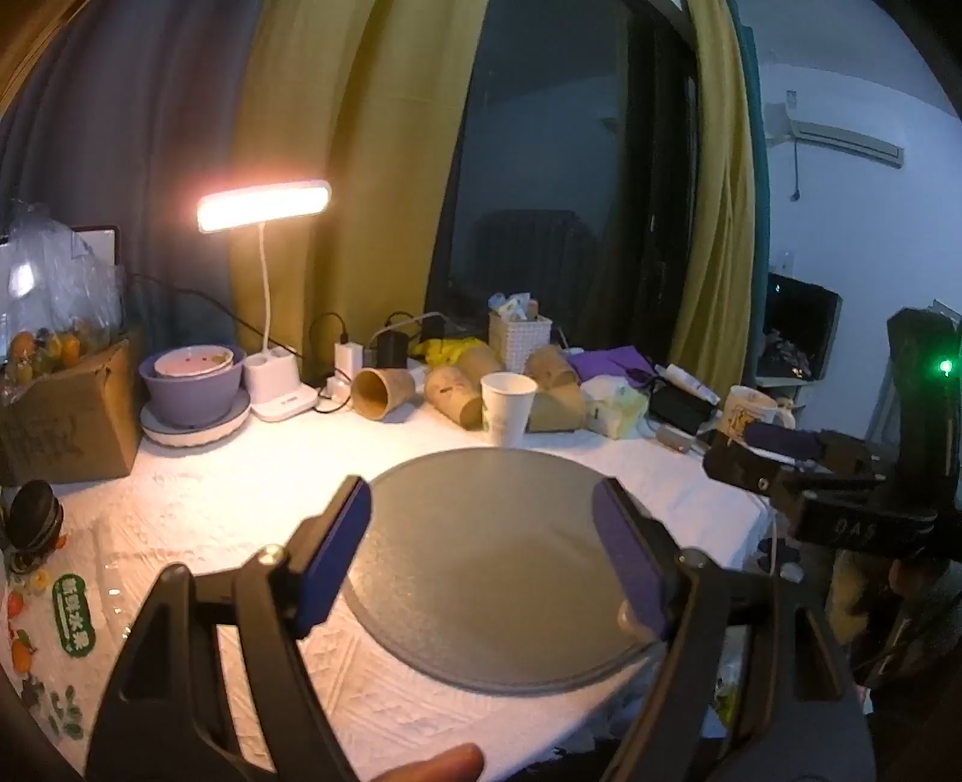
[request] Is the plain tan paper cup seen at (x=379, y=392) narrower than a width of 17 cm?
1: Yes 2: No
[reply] 1: Yes
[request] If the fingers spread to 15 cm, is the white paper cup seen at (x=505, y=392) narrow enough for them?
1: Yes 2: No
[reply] 1: Yes
